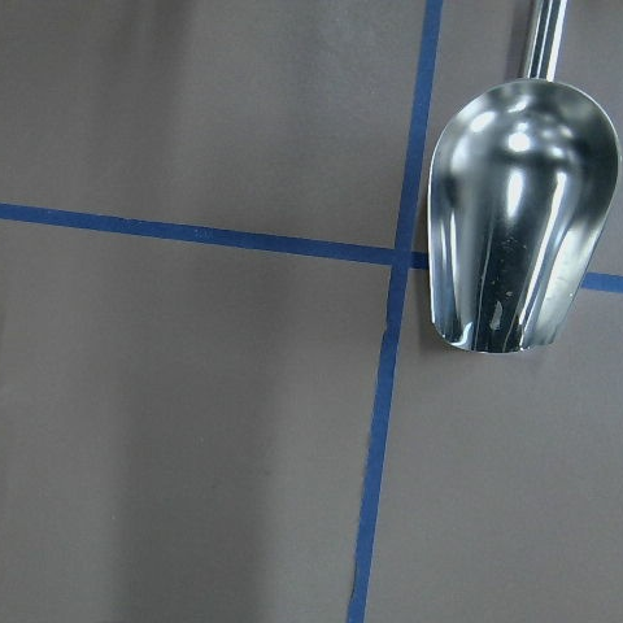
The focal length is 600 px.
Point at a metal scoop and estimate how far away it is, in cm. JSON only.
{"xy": [522, 213], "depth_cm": 33.1}
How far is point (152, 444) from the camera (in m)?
0.37
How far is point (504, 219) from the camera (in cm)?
33.3
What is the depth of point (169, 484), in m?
0.37
